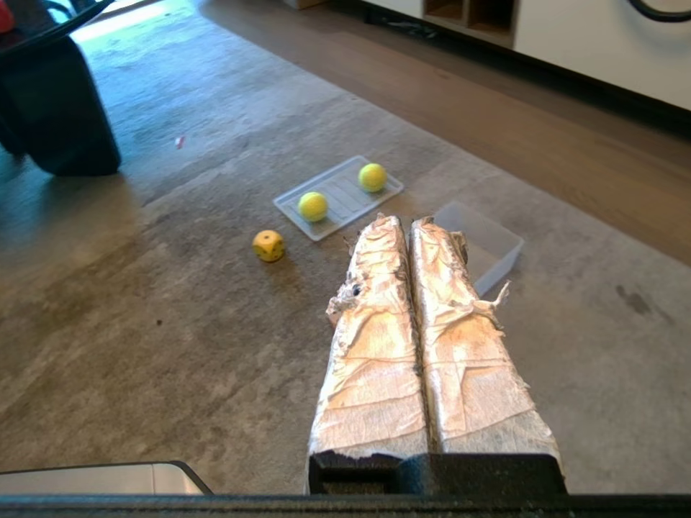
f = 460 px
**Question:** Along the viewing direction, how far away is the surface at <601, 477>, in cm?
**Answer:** ~64.9cm.

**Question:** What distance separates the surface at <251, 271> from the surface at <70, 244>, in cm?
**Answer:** ~46.7cm.

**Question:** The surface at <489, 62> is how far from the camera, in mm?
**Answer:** ~1534mm.

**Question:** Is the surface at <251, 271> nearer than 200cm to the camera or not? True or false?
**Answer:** True.

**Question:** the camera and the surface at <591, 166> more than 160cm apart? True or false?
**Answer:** False.

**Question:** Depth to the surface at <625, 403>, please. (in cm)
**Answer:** ~71.7cm.

